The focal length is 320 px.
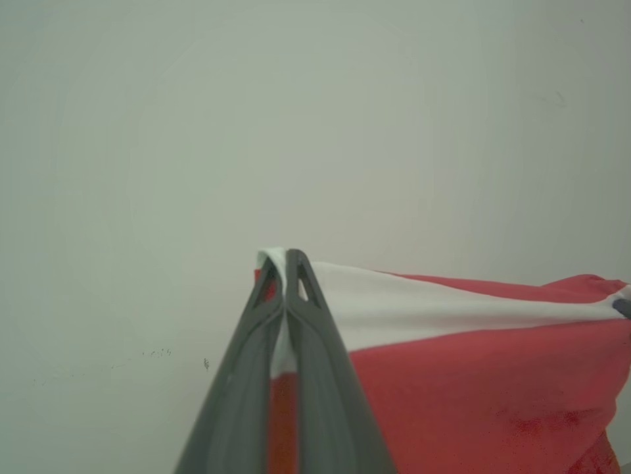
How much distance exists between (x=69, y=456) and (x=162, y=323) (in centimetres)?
13.6

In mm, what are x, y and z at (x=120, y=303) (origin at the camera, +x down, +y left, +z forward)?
(58, 171, 259)

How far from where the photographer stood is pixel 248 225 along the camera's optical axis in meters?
0.406

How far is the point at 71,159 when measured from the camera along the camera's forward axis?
317mm

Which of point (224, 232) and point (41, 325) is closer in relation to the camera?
point (41, 325)

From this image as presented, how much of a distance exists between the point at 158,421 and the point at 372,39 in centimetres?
52.6

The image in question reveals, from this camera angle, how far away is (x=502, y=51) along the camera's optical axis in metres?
0.515

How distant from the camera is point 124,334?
26.0cm

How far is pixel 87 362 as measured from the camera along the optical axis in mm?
245

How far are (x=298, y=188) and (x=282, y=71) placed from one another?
0.493ft

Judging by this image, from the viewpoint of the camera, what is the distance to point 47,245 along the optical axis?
0.806 feet

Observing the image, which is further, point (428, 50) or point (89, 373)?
point (428, 50)

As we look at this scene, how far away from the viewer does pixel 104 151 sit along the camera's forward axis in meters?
0.332

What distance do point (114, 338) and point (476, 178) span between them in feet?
1.719

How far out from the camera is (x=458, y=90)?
1.602ft

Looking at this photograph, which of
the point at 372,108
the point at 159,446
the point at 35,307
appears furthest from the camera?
the point at 372,108

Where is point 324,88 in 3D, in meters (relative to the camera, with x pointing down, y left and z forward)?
(-0.196, -0.011, 0.432)

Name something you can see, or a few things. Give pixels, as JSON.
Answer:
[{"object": "red garment", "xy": [483, 394]}]
